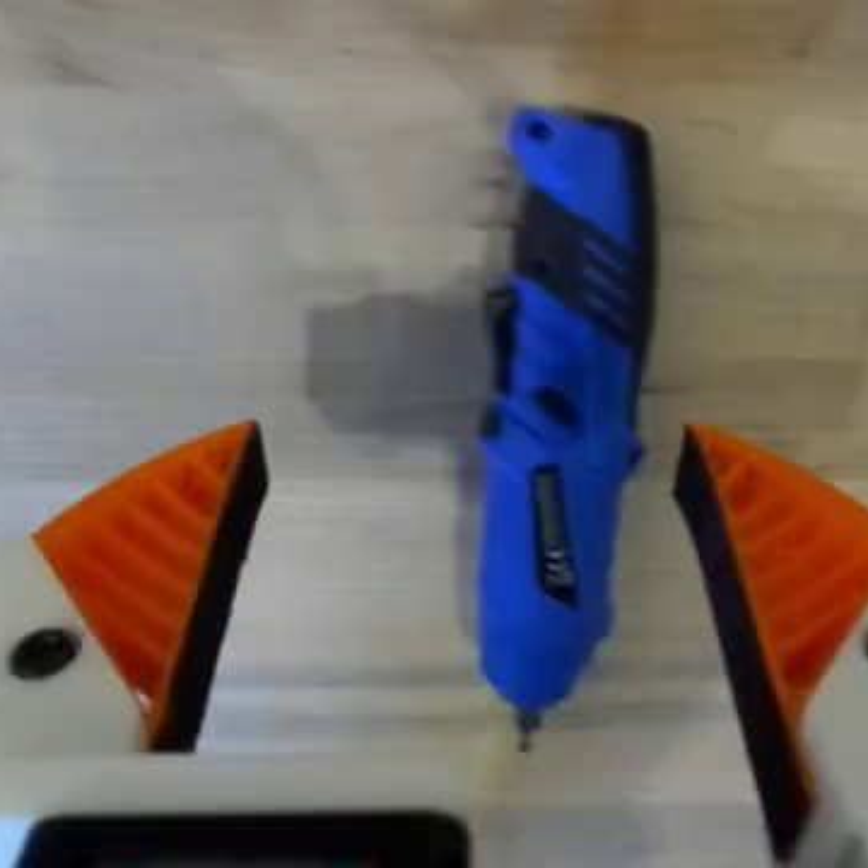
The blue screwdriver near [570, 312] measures 50 mm across.
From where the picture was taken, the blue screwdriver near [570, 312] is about 273 mm away.
